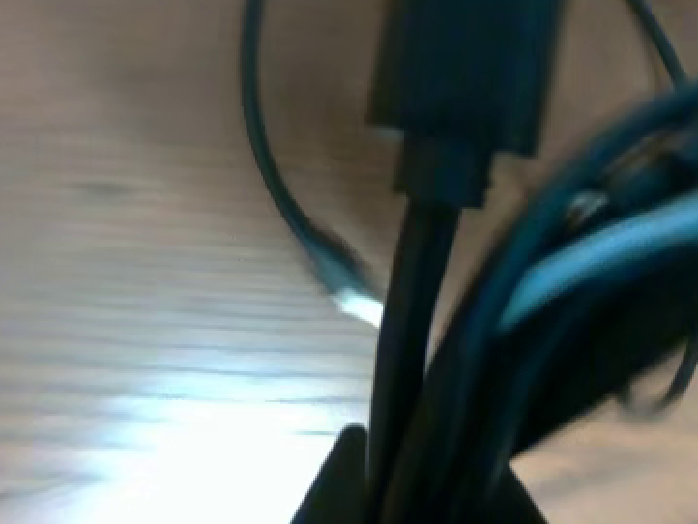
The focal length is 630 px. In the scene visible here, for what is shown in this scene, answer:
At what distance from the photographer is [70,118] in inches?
7.49

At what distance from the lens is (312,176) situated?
199 mm

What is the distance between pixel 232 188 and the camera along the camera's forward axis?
19.7 cm

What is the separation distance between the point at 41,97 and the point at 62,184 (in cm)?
2.6

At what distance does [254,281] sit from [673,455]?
6.47 inches

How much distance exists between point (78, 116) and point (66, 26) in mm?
26

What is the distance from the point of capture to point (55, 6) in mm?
187

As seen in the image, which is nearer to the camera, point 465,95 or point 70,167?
point 465,95

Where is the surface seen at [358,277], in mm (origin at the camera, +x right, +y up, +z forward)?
(4, -5, 204)

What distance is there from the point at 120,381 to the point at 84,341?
0.054 ft

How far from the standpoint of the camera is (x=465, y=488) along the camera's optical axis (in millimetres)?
71

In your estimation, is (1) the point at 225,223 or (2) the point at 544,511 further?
(2) the point at 544,511

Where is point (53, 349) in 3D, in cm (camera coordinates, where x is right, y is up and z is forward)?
(-8.7, -2.6, 19.6)

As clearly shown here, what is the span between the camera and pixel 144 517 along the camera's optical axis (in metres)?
0.203

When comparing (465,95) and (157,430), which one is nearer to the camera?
(465,95)

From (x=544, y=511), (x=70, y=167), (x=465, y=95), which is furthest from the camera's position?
(x=544, y=511)

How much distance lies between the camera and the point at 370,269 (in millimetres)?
204

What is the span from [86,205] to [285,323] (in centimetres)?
6.9

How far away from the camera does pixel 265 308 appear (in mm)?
202

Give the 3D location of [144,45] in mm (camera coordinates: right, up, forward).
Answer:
(-60, 65, 191)

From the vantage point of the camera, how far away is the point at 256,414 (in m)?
0.204

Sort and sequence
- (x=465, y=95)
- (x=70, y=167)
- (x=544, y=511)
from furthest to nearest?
1. (x=544, y=511)
2. (x=70, y=167)
3. (x=465, y=95)

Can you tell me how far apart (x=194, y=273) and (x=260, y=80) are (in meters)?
0.063
